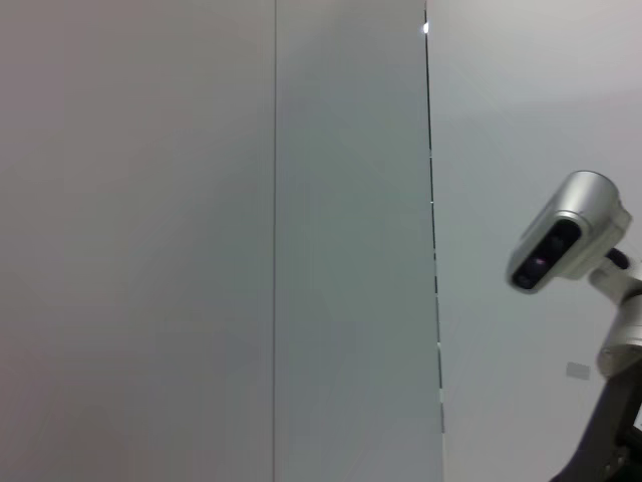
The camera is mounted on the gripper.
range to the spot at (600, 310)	86 cm
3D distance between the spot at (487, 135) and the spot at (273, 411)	56 cm
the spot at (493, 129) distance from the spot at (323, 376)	49 cm
